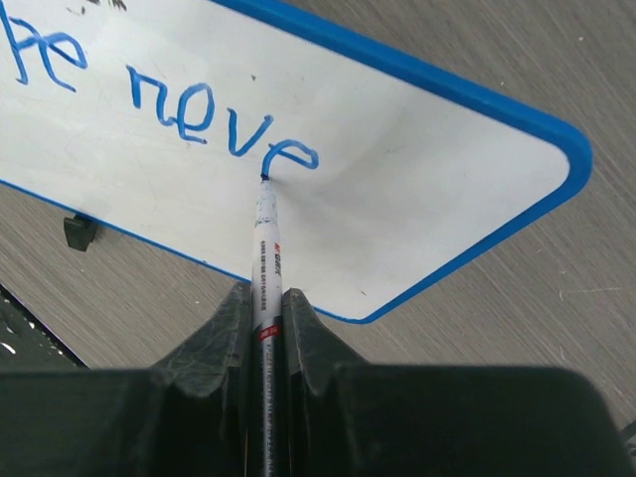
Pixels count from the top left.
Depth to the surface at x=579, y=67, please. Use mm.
315 mm
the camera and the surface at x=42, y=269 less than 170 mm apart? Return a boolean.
False
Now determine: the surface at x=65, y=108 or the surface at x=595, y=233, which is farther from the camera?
The surface at x=595, y=233
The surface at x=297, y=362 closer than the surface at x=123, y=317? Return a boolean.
True
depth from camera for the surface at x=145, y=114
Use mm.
174 mm
